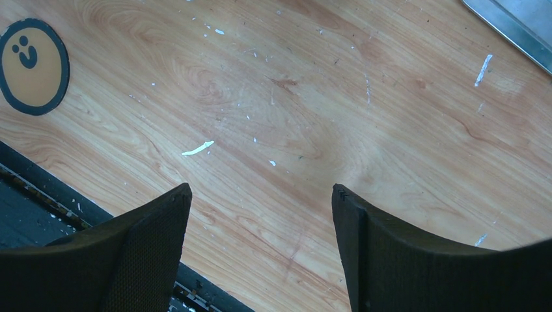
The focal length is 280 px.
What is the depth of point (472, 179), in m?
0.23
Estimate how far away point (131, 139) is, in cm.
27.1
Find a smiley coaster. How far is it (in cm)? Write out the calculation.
Position in the image: (33, 51)
Edges: (34, 19), (34, 115)
Size in pixels = 115 - 19 = 96 px
Physical size ≈ 9.3 cm
Distance = focal length × physical size / size in pixels = 280 × 9.3 / 96 = 27.1 cm
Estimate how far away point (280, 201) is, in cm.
25.8
